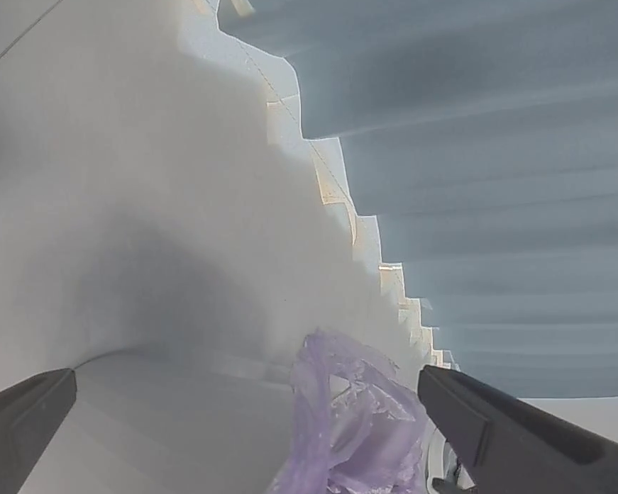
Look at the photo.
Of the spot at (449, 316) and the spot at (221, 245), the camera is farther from the spot at (449, 316).
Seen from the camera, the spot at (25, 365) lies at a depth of 23.5 cm.
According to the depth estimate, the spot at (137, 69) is 33.6 cm from the camera.
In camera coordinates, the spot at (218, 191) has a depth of 45.7 cm.
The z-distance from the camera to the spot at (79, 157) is 28.0 cm.
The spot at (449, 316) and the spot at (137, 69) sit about 102.0 cm from each other.
